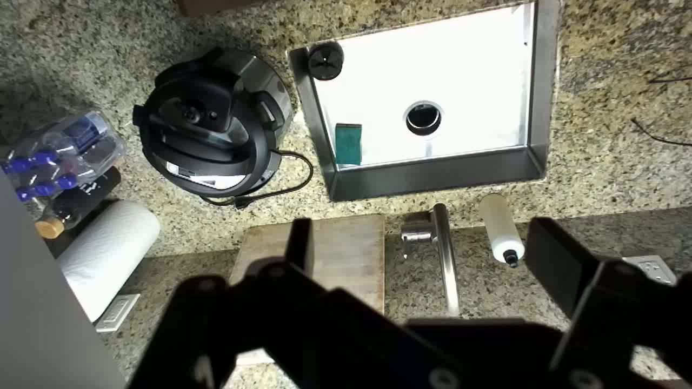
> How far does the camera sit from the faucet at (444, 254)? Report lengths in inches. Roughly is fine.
27 inches
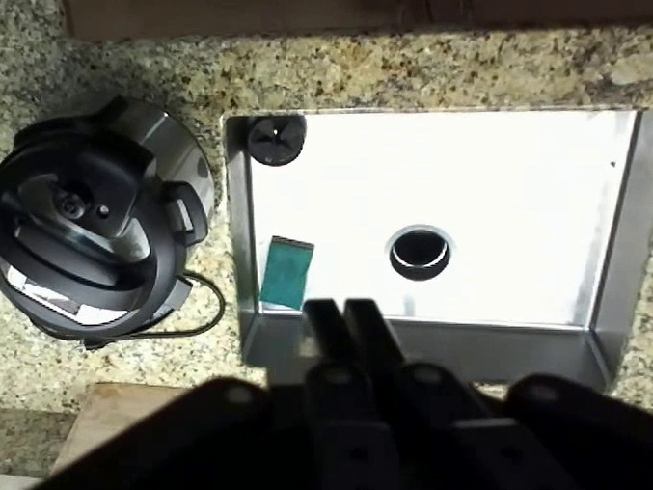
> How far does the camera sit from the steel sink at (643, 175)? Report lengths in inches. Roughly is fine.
38 inches
